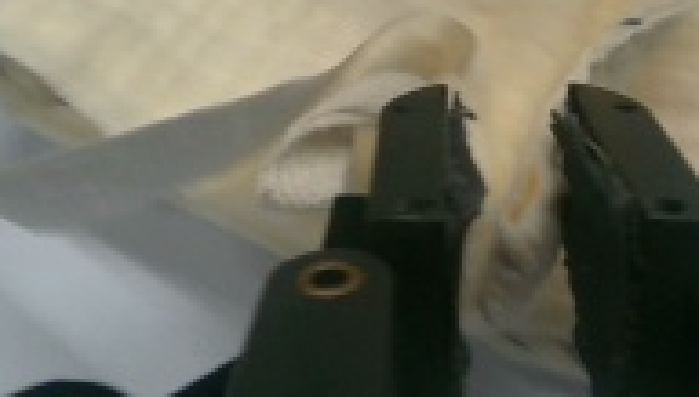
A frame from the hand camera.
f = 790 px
Question: How far off is the surface at (274, 71) from the surface at (493, 387)? (in cm)
Answer: 6.4cm.

Question: Next: the surface at (5, 322) or the surface at (274, 71), which is closer to the camera?
Answer: The surface at (274, 71).

Question: Estimate how far the surface at (5, 322) lies from the surface at (107, 85) in the physical scene. (in cm)
Answer: 5.7cm.

Question: Range to the surface at (493, 387)? (in cm)
Answer: 13.4cm.

Question: Range to the surface at (107, 85)? (in cm)
Answer: 13.0cm.

